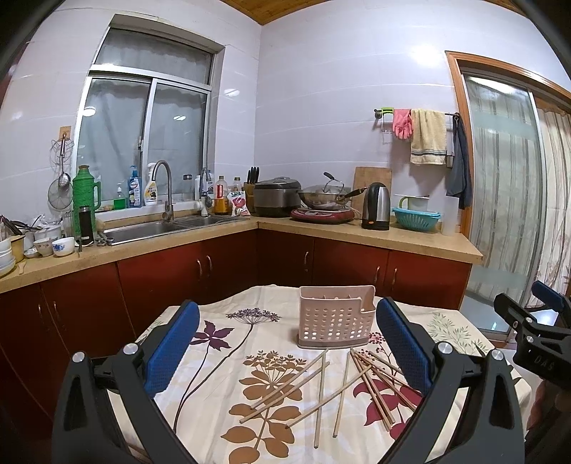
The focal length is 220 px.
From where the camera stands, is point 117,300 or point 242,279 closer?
point 117,300

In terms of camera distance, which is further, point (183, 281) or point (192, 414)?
point (183, 281)

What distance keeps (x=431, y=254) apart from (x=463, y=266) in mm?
158

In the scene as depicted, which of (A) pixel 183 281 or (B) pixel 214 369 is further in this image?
(A) pixel 183 281

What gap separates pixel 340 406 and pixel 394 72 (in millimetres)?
1775

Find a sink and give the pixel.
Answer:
(150, 228)

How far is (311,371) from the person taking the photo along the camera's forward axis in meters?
0.42

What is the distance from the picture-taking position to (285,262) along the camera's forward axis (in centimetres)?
116.9

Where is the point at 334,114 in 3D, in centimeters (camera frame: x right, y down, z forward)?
(35.1, -92.6, 138.6)

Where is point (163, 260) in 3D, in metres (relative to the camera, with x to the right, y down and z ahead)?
(-0.493, 0.079, 0.775)

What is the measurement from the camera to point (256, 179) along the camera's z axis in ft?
4.97

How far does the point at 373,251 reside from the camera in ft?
2.86

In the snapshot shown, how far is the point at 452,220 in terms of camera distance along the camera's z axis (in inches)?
35.90

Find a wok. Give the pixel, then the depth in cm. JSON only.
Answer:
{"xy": [324, 196], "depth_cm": 118.1}

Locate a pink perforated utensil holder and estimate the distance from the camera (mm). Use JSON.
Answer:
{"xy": [335, 315], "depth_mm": 462}

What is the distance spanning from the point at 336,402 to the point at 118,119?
1841 mm

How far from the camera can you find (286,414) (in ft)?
0.99

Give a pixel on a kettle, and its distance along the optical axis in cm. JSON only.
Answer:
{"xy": [376, 207], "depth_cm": 97.7}

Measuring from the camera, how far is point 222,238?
40.71 inches

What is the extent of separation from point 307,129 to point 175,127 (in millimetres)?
1052

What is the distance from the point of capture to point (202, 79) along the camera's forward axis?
1446 mm

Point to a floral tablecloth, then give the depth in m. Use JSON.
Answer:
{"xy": [221, 361], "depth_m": 0.431}

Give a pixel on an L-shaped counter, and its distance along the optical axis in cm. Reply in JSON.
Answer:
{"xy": [357, 232], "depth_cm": 94.4}
